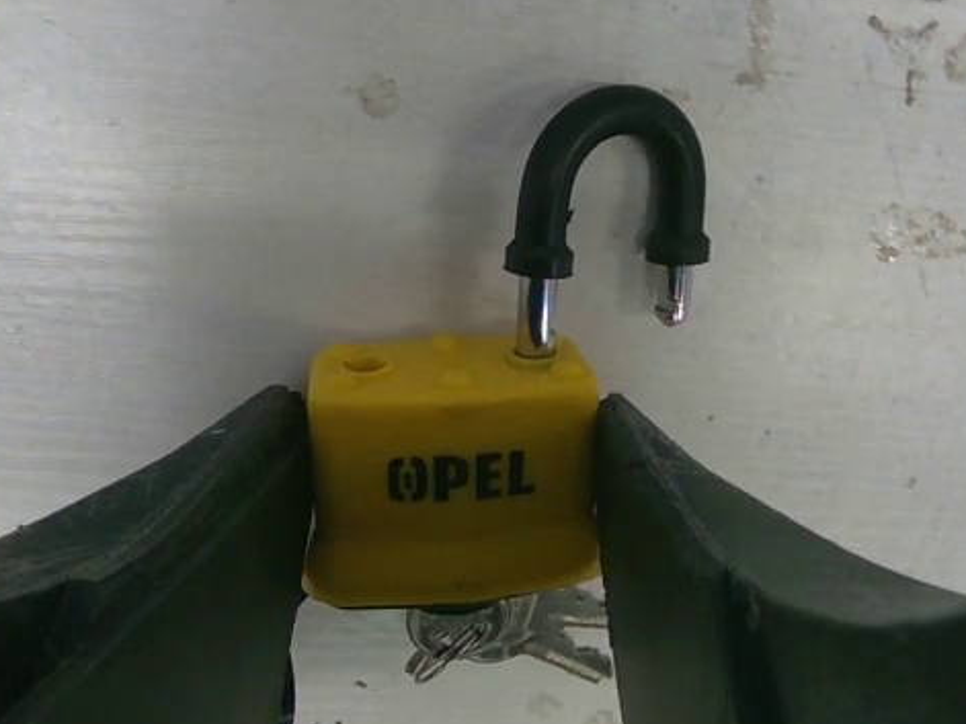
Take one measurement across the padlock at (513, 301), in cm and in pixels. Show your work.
Actual size ≈ 8.2 cm
Edges: (407, 606), (585, 95)
Size in pixels = √((585 − 407)² + (606 − 95)²) = 541 px
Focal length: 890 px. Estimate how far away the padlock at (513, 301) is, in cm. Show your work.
Distance = focal length × actual size ÷ size in pixels = 890 × 8.2 ÷ 541 = 13.5 cm
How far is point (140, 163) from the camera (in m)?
0.135
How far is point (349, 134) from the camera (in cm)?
13.8
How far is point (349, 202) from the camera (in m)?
0.142
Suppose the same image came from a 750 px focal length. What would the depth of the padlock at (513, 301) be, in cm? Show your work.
Distance = focal length × actual size ÷ size in pixels = 750 × 8.2 ÷ 541 = 11.4 cm
